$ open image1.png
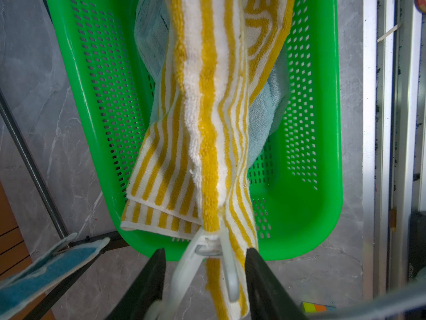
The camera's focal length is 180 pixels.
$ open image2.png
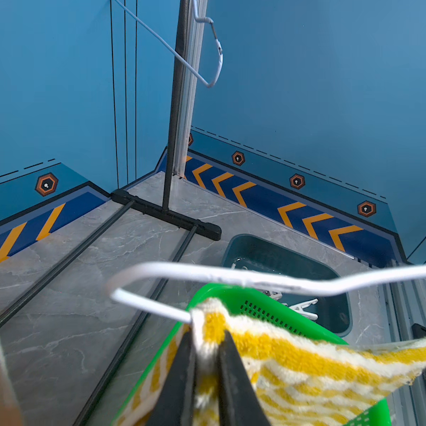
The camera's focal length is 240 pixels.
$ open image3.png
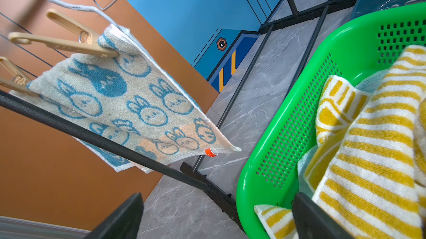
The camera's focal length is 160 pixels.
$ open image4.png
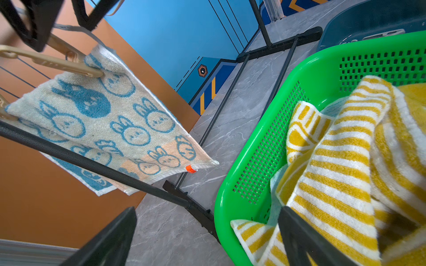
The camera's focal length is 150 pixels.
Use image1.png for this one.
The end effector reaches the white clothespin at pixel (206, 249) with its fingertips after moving 0.1 centimeters left, 0.0 centimeters up and 0.5 centimeters forward.
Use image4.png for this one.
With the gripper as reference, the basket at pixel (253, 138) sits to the right.
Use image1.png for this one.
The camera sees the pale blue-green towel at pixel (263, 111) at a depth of 20.8 centimeters.
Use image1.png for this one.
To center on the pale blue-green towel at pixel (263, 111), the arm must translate right.
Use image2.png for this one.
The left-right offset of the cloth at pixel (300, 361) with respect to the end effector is 4.7 centimeters right.
